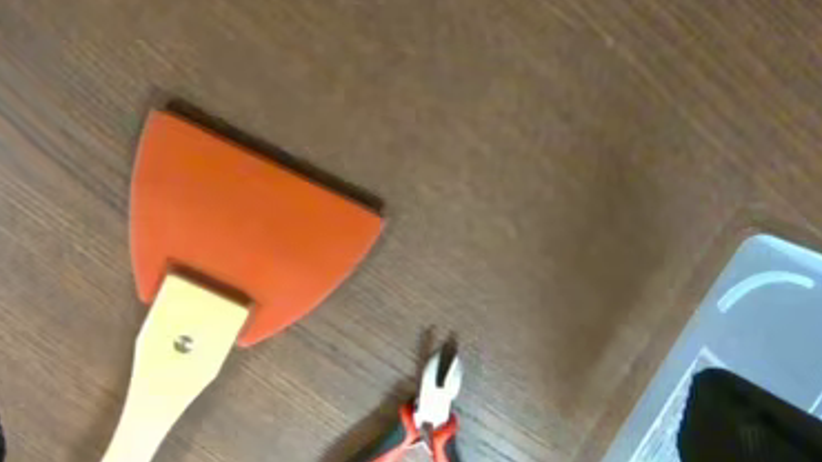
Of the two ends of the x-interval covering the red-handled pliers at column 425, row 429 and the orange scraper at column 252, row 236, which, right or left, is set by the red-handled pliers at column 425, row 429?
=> right
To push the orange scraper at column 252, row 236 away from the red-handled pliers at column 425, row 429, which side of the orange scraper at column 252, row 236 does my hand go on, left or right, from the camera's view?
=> right
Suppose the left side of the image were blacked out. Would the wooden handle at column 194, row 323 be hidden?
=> yes
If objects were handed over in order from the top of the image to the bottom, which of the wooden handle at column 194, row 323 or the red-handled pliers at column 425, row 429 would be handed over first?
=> the wooden handle
